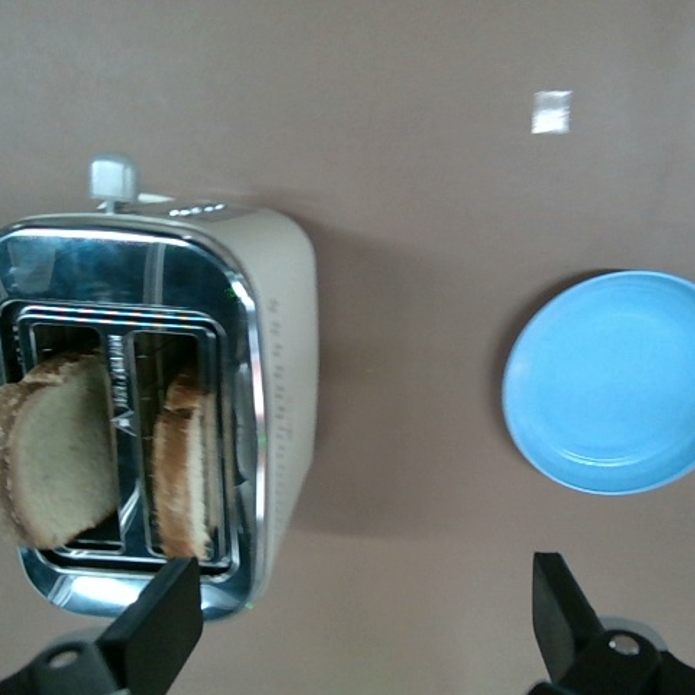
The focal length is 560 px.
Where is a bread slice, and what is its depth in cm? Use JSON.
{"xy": [45, 462], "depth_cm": 28.6}
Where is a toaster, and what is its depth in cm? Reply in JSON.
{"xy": [164, 283], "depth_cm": 27.8}
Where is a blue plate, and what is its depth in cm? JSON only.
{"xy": [627, 369], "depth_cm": 47.5}
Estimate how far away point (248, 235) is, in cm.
32.5
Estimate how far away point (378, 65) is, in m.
0.41
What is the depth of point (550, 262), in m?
0.46
